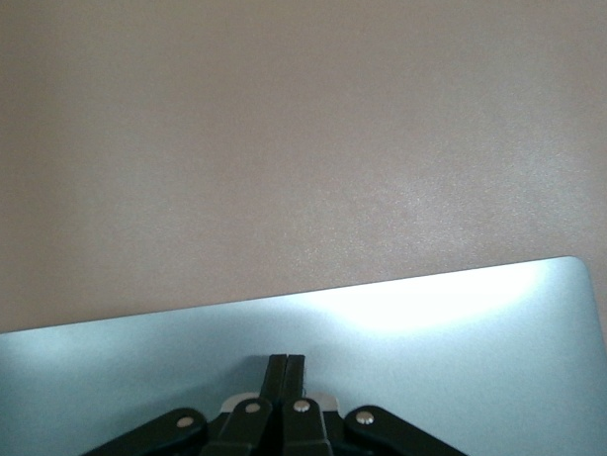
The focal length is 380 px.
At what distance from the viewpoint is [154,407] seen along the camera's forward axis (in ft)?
0.60

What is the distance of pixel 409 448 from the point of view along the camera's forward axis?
9.4 centimetres

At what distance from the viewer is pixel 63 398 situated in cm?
18.0

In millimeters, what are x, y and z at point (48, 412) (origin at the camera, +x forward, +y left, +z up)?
(179, 119, -87)

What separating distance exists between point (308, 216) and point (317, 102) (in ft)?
0.21

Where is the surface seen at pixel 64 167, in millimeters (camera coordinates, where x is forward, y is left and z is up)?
(204, 126, 32)

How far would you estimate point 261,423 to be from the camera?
0.11 m

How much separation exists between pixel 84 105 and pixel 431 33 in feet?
0.66

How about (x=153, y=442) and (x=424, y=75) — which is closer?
(x=153, y=442)

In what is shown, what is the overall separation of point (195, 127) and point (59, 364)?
13.6 cm

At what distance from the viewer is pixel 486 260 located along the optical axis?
0.20 meters

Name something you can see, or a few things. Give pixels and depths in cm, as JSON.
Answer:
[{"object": "silver lid", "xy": [437, 347], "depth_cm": 19.2}]

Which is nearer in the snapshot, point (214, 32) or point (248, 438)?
point (248, 438)

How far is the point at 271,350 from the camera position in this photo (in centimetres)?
18.8

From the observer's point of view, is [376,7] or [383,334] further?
[376,7]

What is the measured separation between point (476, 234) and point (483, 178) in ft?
0.11

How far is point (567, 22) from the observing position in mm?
228

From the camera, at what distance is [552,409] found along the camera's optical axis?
0.623 feet
